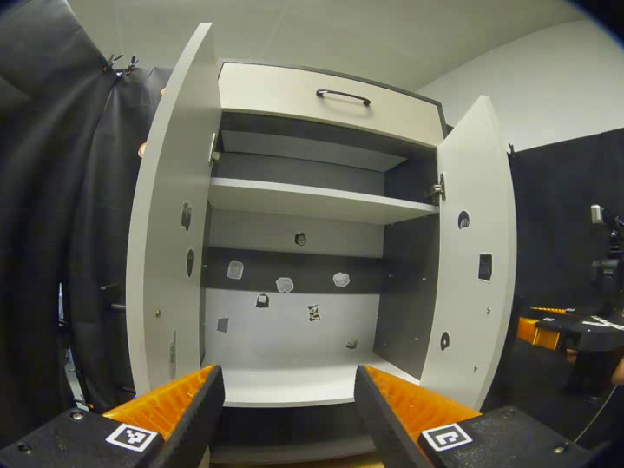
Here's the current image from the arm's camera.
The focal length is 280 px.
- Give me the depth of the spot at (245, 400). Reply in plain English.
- I'd estimate 40.9 centimeters.
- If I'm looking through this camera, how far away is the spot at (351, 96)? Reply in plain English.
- About 50.8 centimeters from the camera.
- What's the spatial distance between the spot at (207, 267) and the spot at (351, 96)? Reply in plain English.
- I get 55.7 centimeters.
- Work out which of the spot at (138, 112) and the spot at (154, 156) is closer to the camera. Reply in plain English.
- Going with the spot at (154, 156).
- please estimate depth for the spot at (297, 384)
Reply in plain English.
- Somewhere near 51.1 centimeters.
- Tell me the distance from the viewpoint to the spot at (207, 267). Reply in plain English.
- Estimated at 64.5 centimeters.
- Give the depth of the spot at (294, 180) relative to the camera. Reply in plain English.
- About 73.9 centimeters.
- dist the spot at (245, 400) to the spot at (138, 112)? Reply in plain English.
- I'd say 95.1 centimeters.
